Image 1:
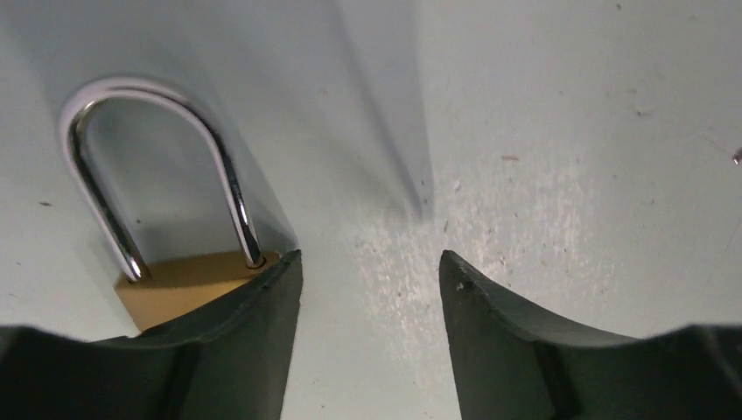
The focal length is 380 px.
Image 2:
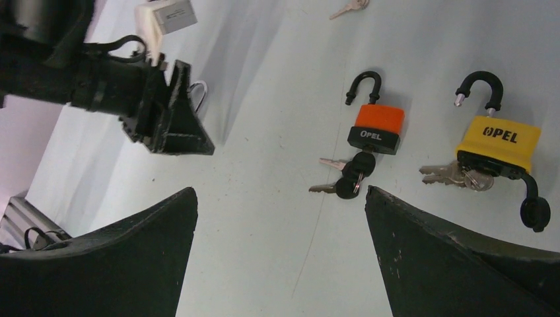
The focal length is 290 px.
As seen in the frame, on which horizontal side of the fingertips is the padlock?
Right
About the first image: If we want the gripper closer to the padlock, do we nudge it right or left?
Left
